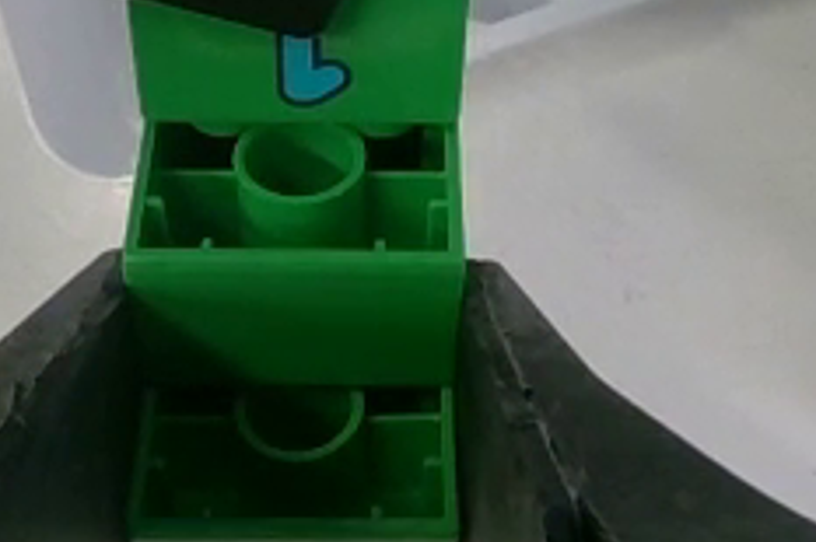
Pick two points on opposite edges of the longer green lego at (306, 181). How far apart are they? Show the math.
Actual size: about 3.1 cm
Edge pixels: (139, 179), (457, 183)
Apparent size = sqrt((457 - 139)^2 + (183 - 179)^2) = 318 px
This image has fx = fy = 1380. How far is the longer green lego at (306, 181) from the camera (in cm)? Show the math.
Depth = focal length * actual size / apparent size = 1380 * 3.1 / 318 = 13.5 cm
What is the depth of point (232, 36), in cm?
12.8
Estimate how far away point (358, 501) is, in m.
0.14
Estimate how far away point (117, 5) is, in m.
0.31
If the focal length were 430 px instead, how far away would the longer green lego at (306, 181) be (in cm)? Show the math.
Depth = focal length * actual size / apparent size = 430 * 3.1 / 318 = 4.2 cm
